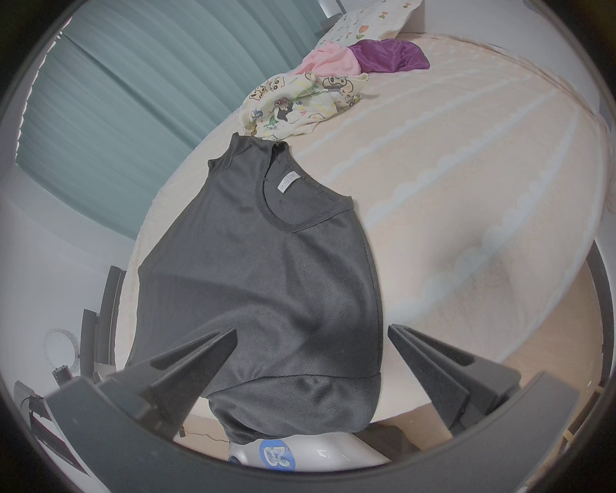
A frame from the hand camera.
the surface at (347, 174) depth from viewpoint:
168 mm.
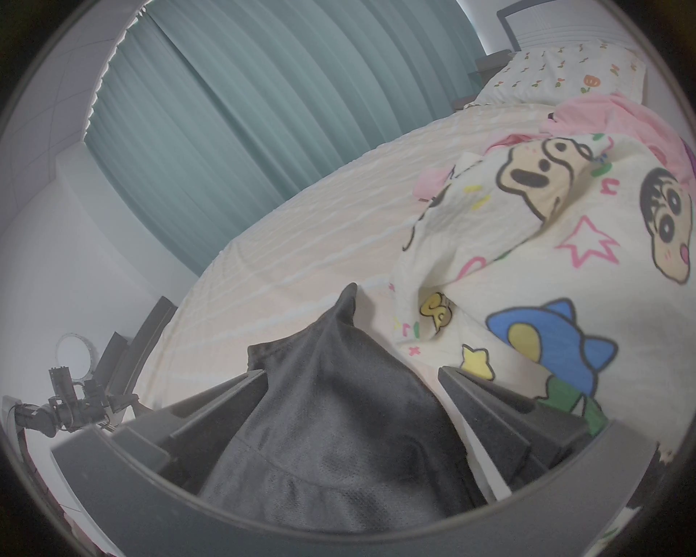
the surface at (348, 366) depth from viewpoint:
108 mm.
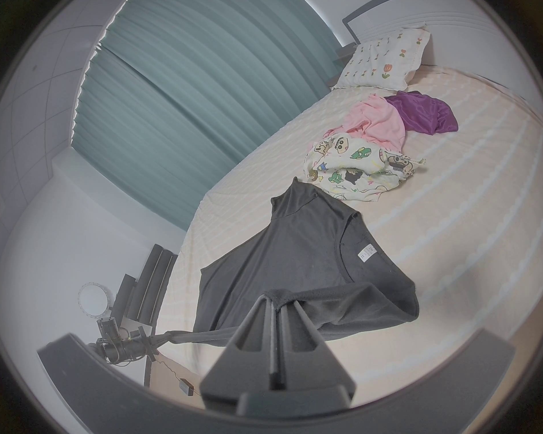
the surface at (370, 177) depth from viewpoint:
274 mm.
